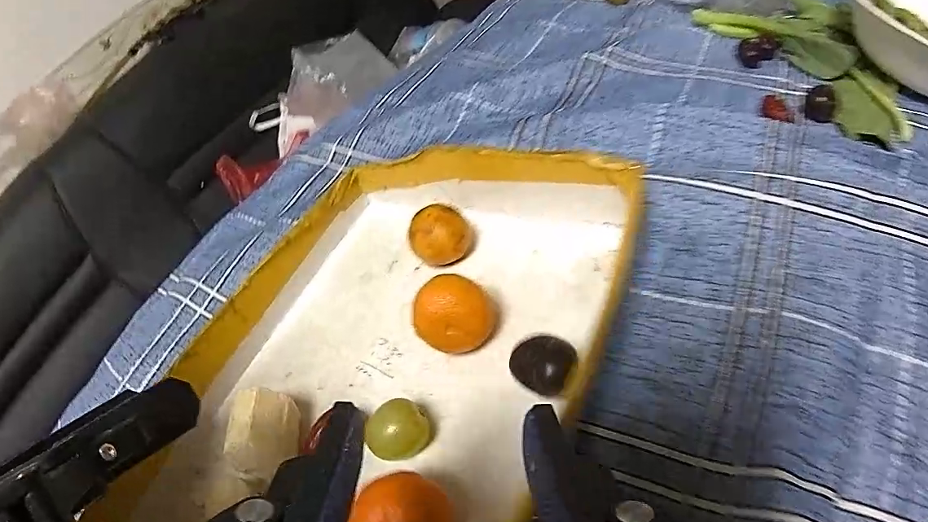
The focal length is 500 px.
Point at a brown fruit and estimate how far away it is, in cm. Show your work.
Location: (439, 236)
Edges: (417, 212), (462, 258)
Apparent size = √((462 - 417)² + (258 - 212)²) = 64 px
Actual size ≈ 3.3 cm
Distance = focal length · actual size / apparent size = 500 · 3.3 / 64 = 25.8 cm
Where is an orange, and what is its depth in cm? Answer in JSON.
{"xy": [403, 515], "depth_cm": 15.2}
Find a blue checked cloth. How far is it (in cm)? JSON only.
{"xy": [815, 299], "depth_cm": 17.1}
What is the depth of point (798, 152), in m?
0.220
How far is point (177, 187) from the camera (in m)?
0.890
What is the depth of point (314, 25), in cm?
103.0
